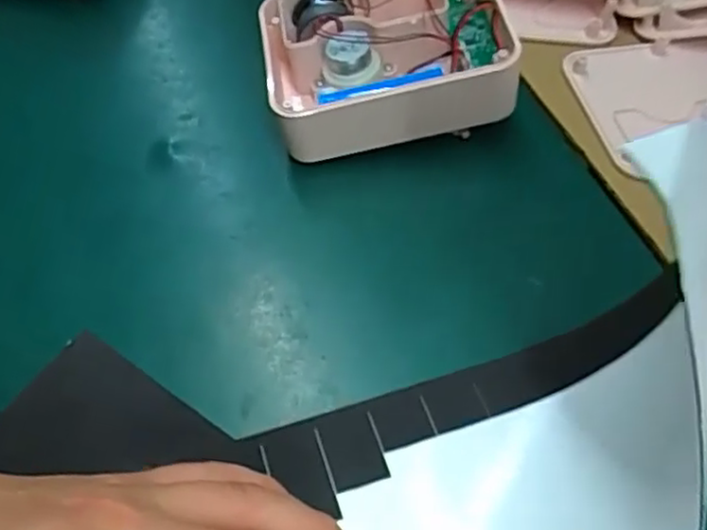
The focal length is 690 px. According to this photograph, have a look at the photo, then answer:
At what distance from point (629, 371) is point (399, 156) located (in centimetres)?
16.0

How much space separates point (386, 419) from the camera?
0.993ft

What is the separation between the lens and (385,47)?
14.60 inches

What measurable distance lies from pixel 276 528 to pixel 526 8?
35.0 cm

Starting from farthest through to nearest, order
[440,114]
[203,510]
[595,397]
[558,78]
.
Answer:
[558,78]
[440,114]
[595,397]
[203,510]

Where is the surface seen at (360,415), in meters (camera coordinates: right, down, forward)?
(0.003, 0.066, 0.305)

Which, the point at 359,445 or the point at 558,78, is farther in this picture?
the point at 558,78

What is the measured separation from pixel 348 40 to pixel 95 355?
0.677 feet

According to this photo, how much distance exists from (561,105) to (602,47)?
0.210 feet

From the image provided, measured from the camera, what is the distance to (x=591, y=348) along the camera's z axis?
307 millimetres

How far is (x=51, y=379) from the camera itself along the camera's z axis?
0.317 m

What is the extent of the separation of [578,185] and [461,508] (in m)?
0.183

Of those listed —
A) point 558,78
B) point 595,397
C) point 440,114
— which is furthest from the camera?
point 558,78

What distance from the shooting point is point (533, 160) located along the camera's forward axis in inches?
14.99

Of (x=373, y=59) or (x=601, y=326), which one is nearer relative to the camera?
(x=601, y=326)

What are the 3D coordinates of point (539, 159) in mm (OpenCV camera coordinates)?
(100, -57, 382)

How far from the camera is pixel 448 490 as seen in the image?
29.2 cm

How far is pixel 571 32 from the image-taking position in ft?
1.381

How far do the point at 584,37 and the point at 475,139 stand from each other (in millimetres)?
103

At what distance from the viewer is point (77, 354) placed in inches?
12.65

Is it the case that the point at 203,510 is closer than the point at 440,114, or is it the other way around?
the point at 203,510

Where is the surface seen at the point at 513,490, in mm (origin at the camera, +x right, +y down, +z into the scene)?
(65, 93, 289)

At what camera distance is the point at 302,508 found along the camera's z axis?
229 mm
